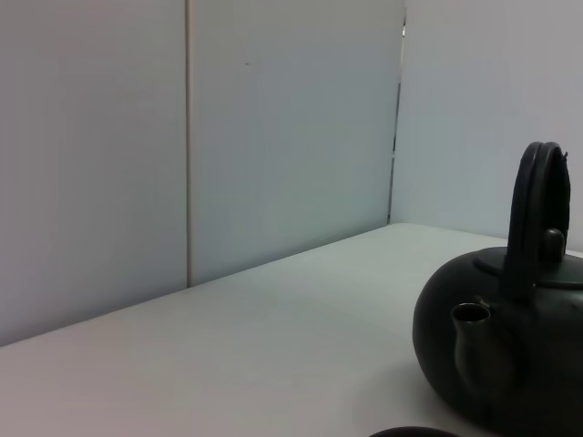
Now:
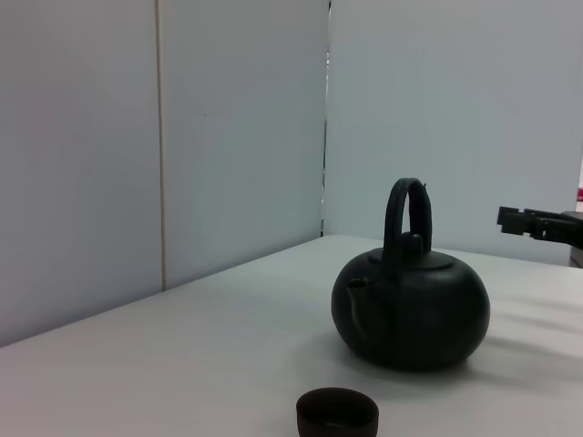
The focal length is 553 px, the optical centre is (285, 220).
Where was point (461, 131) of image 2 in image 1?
[579, 95]
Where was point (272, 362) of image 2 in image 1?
[322, 414]
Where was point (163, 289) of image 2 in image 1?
[188, 284]
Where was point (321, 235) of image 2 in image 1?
[387, 223]
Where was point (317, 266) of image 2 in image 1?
[384, 263]
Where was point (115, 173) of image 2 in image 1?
[120, 132]
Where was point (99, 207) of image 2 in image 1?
[98, 177]
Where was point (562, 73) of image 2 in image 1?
out of view
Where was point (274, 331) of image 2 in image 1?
[326, 359]
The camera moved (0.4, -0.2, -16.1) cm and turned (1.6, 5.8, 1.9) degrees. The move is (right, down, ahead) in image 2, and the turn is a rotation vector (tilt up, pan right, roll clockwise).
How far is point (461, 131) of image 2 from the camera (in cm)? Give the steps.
In image 1: (579, 95)
Lens distortion: small
With the camera's turn undone = (579, 95) rotated by (-1.6, -5.8, -1.9) degrees = (505, 108)
Shift in x = 505 − 461 = 44 px
Pixels from centre = 505 − 285 = 220 px
Depth = (focal length × move right − pixels from centre × move ahead) ÷ shift = (553 × 0.4 − 220 × (-16.1)) ÷ 44 = (221.2 − (-3542)) ÷ 44 = 3763.2 ÷ 44 = 85.5 cm
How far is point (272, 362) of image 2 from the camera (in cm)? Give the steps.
In image 1: (322, 414)
Lens distortion: small
With the camera's turn undone = (322, 414) rotated by (-1.6, -5.8, -1.9) degrees = (273, 431)
Shift in y = 431 − 362 = 69 px
Pixels from centre = 431 − 220 = 211 px
Depth = (focal length × move down − pixels from centre × move ahead) ÷ shift = (553 × (-0.2) − 211 × (-16.1)) ÷ 69 = (-110.6 − (-3397.1)) ÷ 69 = 3286.5 ÷ 69 = 47.6 cm
